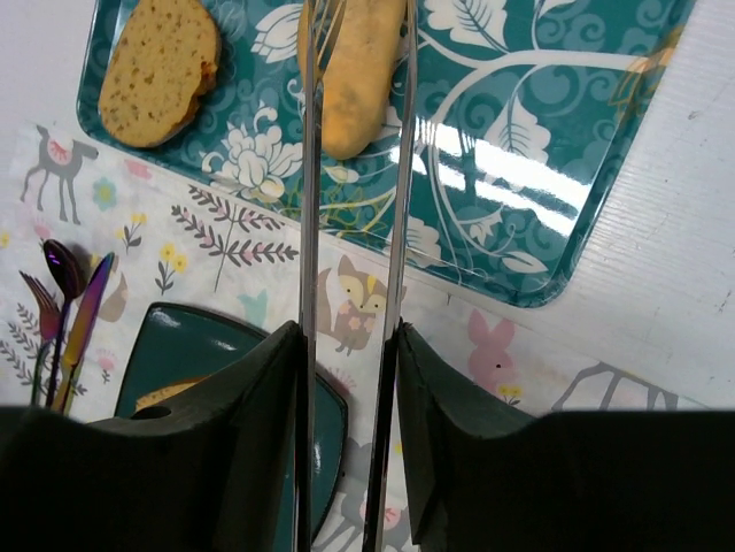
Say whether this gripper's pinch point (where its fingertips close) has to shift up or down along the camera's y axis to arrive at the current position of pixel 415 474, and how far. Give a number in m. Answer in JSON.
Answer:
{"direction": "down", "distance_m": 0.025}

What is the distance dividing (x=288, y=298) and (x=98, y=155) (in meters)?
0.20

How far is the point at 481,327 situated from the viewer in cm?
27.8

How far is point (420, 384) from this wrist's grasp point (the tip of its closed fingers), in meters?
0.06

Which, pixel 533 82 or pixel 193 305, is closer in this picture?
pixel 533 82

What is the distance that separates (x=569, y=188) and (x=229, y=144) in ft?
0.75

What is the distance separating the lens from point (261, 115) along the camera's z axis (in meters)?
0.31

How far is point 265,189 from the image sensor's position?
1.031ft

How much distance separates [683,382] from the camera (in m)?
0.25

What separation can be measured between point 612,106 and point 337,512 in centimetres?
31.4

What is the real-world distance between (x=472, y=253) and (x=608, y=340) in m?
0.09

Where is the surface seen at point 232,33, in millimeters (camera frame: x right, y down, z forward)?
(-94, -173, 310)

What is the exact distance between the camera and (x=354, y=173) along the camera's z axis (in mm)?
293

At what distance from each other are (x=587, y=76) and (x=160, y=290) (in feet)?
1.08

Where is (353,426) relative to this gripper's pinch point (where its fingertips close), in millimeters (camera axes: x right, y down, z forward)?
(-4, 83, 162)

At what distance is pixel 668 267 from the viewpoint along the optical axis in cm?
24.6

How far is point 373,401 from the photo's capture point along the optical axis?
305 millimetres

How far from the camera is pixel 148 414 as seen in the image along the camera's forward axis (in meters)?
0.07

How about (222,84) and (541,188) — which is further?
(222,84)

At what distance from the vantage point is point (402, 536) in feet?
1.01

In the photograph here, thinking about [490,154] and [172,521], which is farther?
[490,154]

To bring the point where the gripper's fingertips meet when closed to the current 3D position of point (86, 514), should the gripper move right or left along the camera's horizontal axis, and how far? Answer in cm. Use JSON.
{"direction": "left", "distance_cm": 2.0}

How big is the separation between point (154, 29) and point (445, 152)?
21.5 cm

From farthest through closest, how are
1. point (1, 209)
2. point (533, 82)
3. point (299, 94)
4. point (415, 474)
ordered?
point (1, 209) > point (299, 94) > point (533, 82) > point (415, 474)

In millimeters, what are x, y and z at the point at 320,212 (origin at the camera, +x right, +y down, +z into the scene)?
(-32, -47, 304)

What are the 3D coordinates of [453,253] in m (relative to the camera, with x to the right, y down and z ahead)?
(0.053, -0.018, 0.280)

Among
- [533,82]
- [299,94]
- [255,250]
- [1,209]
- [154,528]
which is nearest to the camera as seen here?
[154,528]
